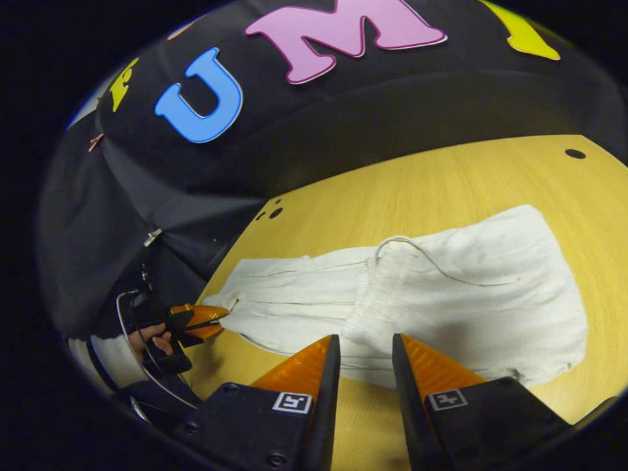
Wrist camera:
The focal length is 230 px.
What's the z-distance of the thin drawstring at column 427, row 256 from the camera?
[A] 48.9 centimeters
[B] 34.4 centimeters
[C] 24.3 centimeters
C

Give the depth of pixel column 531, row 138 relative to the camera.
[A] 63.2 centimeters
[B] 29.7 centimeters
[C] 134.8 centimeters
B

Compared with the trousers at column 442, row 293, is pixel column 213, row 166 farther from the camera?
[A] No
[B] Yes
B

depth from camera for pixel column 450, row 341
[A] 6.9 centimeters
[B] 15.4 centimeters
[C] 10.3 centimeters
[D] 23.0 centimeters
B

